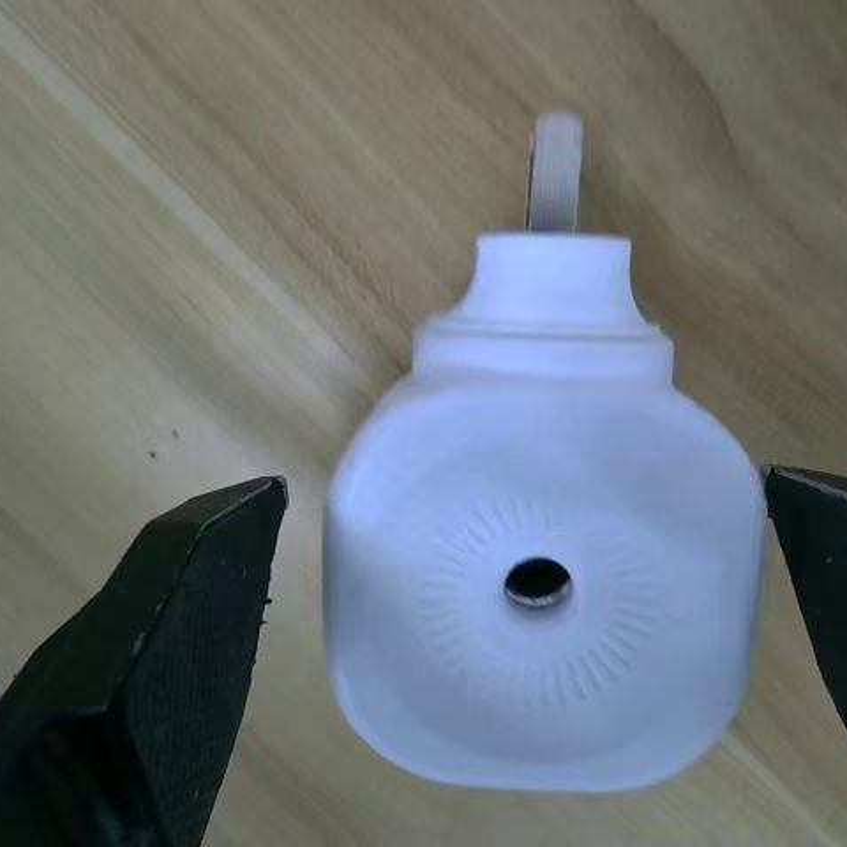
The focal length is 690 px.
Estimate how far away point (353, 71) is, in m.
0.109
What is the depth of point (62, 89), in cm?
11.2
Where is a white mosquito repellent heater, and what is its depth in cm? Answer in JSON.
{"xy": [539, 584], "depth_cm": 8.8}
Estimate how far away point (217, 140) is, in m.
0.113
